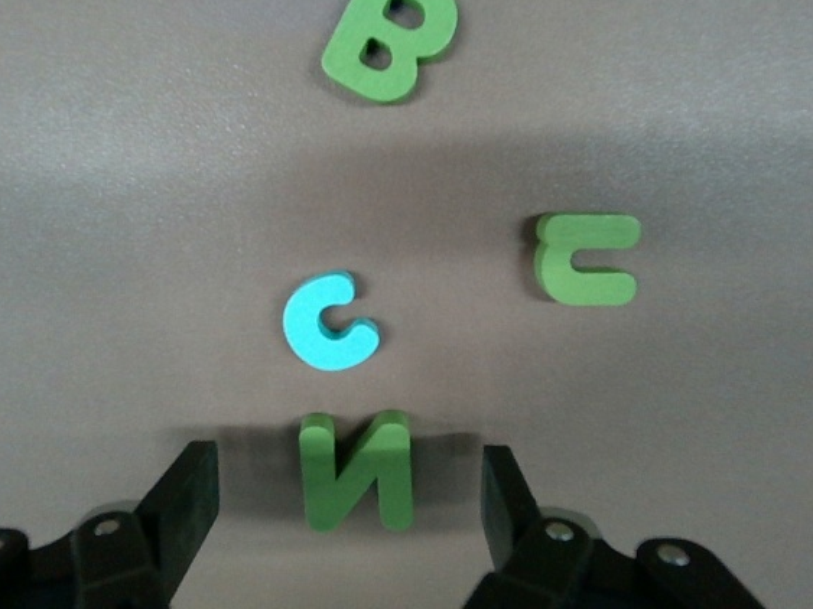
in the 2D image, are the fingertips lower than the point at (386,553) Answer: No.
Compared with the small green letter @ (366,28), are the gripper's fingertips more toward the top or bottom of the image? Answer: The gripper's fingertips are closer to the bottom edge than the small green letter @ (366,28).
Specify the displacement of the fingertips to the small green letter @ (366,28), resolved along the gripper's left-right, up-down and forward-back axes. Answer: To get to the small green letter @ (366,28): 0.01 meters right, 0.12 meters up and 0.02 meters back.
